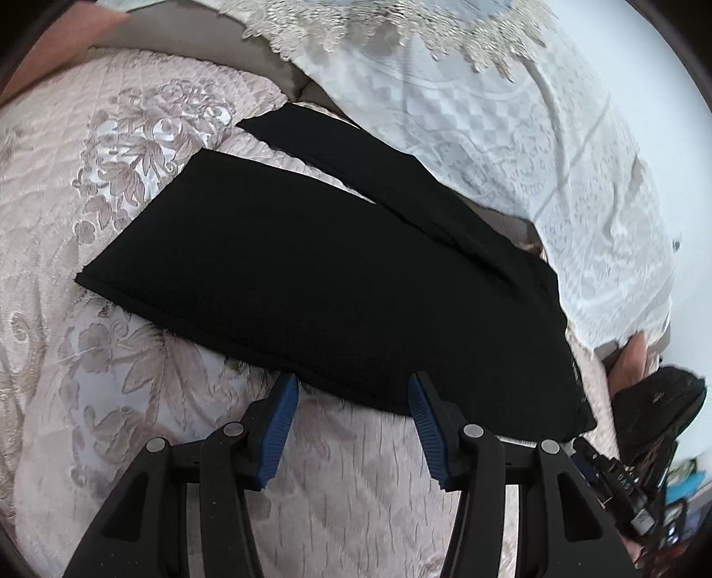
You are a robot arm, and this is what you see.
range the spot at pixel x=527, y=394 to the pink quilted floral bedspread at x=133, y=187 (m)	0.37
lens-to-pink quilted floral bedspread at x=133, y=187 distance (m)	0.13
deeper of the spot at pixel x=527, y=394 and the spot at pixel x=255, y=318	spot at pixel x=527, y=394
